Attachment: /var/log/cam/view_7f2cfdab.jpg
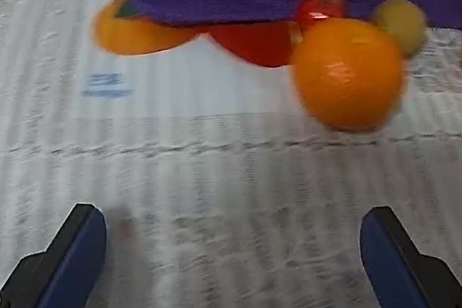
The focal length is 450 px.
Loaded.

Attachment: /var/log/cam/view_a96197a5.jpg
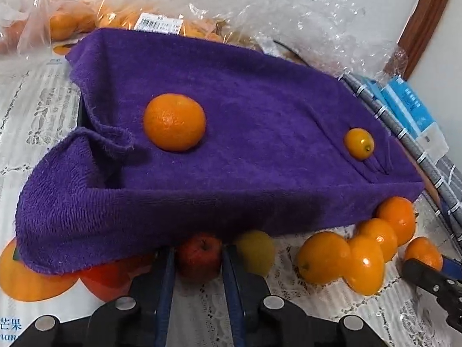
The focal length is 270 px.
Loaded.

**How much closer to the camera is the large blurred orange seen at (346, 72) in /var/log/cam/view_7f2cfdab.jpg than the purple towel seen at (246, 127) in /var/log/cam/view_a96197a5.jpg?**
7.8 centimeters

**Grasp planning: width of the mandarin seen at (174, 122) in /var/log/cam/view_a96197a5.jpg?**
about 4.0 centimeters

